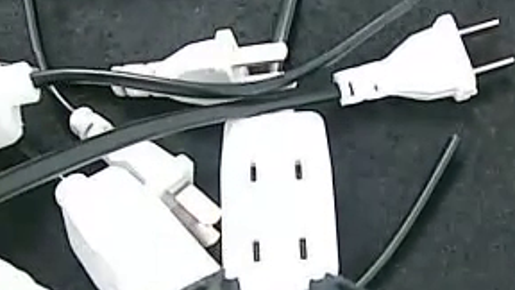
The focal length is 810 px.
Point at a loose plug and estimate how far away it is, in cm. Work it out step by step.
Pixel: (408, 76)
Edge pixels: (406, 37), (439, 99)
Span in the image = √((439 - 406)² + (99 - 37)²) = 70 px
Physical span ≈ 2.0 cm
Distance = focal length · physical span / span in the image = 810 · 2.0 / 70 = 23.1 cm
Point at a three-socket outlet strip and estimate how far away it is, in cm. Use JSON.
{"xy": [278, 215], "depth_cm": 20.8}
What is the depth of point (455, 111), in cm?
23.9
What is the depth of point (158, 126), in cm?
21.8
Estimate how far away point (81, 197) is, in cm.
20.1
